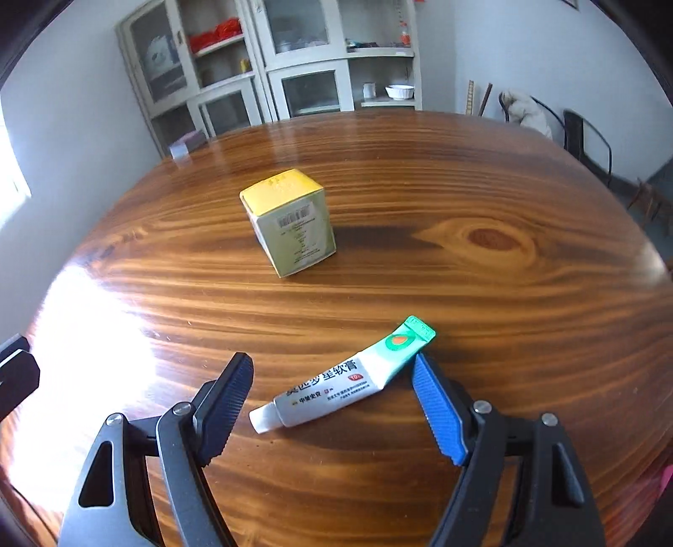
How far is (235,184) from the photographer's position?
0.957ft

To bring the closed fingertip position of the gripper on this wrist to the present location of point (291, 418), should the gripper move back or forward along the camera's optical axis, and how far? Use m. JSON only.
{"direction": "back", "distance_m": 0.024}

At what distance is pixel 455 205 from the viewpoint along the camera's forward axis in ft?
0.667

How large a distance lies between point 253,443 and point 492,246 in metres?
0.203

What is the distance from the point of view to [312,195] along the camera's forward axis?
0.143 m

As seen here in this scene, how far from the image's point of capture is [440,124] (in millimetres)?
363

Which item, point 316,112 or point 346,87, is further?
point 316,112

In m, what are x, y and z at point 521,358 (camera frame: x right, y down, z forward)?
(0.107, 0.040, 0.112)

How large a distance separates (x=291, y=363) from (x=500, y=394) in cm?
11.3

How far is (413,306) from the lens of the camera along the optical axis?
146 millimetres

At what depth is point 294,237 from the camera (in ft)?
0.507

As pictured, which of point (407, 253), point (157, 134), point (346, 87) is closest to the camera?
point (407, 253)

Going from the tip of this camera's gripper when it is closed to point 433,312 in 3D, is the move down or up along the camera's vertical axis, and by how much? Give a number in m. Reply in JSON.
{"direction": "up", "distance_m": 0.022}

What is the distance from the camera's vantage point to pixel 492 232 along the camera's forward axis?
17.6 centimetres

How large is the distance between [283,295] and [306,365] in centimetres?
5.1

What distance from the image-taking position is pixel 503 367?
0.366 ft

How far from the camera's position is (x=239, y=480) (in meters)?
0.095

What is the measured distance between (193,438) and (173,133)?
1.903m

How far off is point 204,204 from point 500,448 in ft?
1.091

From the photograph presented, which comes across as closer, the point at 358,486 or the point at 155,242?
the point at 358,486

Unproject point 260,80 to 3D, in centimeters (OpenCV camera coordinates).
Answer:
(-36.9, -109.6, 100.7)

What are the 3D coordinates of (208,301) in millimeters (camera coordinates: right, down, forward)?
(-87, 10, 172)

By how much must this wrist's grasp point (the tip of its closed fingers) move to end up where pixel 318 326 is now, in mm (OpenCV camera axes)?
(-8, -14, 18)

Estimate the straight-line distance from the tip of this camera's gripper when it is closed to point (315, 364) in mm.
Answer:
10

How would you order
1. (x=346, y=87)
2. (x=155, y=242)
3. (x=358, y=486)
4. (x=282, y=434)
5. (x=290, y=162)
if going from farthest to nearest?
(x=346, y=87)
(x=290, y=162)
(x=155, y=242)
(x=282, y=434)
(x=358, y=486)

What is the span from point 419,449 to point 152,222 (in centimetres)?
37.1

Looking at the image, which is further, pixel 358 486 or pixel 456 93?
pixel 456 93
